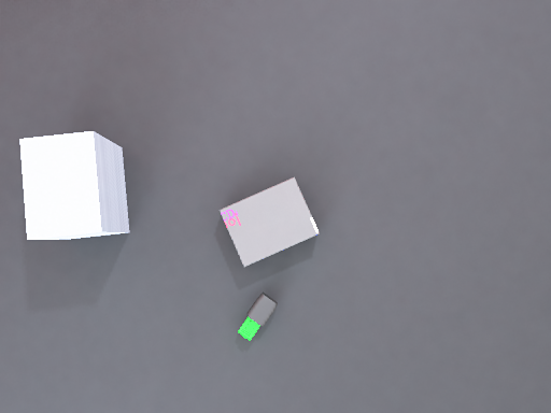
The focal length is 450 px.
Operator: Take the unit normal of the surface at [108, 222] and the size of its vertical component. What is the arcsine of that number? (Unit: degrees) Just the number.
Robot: 0
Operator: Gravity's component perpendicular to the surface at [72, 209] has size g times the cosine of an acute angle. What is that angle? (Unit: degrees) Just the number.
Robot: 0
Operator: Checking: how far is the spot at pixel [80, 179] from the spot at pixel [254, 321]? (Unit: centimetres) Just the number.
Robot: 16.3
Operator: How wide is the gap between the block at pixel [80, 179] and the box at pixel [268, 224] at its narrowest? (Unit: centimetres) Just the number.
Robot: 7.6
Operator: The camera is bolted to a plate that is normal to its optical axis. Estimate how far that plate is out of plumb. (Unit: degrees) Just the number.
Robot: 86
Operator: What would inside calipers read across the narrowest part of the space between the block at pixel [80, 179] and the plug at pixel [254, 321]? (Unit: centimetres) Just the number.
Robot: 11.4
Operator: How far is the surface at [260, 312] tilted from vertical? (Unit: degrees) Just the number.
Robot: 90
